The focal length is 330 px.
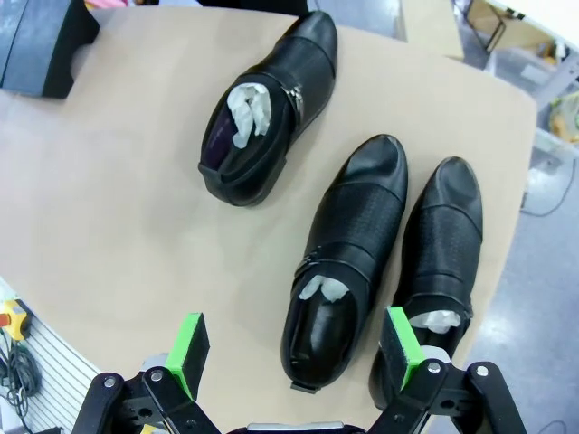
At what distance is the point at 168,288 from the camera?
399mm

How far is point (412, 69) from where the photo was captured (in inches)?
14.24

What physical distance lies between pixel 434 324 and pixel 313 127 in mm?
257

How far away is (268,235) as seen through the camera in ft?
1.246

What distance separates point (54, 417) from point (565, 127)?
6.833 feet

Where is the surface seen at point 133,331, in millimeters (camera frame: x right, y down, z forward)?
(-217, 149, 405)

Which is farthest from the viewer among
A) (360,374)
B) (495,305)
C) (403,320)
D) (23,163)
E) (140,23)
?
(495,305)

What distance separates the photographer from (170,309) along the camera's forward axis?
1.299 feet

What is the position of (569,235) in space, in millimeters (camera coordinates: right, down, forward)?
(1220, 48, 1052)

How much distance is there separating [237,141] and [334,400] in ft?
1.031

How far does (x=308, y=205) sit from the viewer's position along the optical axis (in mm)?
374

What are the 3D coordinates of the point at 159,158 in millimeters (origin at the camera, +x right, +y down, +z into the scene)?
(-177, -90, 419)

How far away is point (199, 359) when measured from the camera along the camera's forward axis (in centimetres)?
11.7

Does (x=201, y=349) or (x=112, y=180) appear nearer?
(x=201, y=349)

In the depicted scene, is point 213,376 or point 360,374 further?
point 213,376

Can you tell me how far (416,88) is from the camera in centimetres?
35.9

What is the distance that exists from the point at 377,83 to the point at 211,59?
235mm

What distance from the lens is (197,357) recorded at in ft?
0.381

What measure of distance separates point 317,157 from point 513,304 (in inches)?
46.77

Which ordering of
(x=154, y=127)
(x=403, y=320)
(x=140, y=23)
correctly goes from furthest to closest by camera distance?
(x=140, y=23) > (x=154, y=127) > (x=403, y=320)

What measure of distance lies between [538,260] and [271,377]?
1.270 meters

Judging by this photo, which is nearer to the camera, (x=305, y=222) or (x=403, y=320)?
(x=403, y=320)

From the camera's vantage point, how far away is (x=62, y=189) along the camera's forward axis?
45.5cm
